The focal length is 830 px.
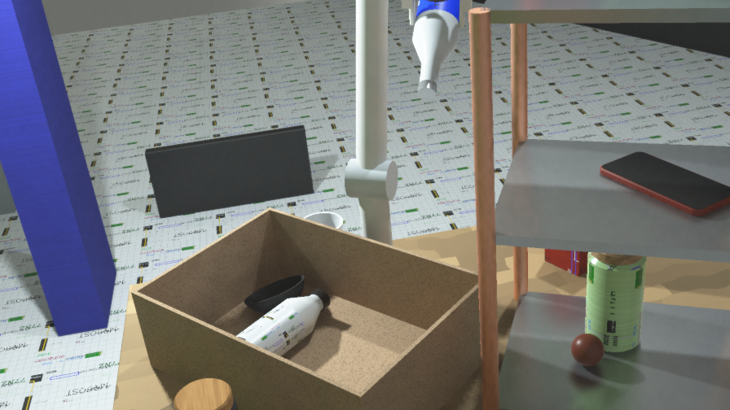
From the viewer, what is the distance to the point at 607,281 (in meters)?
0.995

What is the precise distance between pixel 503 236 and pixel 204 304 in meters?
0.500

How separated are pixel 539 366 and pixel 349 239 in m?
0.310

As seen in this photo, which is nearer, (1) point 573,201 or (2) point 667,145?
(1) point 573,201

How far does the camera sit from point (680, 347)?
1.042 meters

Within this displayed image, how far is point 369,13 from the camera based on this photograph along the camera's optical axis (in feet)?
3.586

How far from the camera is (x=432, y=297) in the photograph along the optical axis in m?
1.104

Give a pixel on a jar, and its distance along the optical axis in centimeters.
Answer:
(615, 299), 100.2 centimeters

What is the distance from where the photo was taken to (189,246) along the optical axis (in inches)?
105.68

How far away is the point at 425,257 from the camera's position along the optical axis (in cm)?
108.4

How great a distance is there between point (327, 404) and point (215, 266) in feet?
1.156

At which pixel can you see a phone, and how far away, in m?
[668,183], 0.912 m

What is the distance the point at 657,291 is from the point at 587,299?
189mm

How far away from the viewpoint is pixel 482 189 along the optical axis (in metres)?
0.834

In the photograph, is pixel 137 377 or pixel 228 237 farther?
pixel 228 237

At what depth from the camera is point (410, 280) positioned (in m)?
1.116

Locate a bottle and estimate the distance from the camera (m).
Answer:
(434, 40), 1.377 m

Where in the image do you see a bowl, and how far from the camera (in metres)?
[274, 290], 1.242 metres

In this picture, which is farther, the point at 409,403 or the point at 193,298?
the point at 193,298

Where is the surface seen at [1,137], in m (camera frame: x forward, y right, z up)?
(2.026, -0.886, 0.164)

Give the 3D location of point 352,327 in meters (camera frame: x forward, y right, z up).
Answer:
(1.160, -0.018, -0.171)
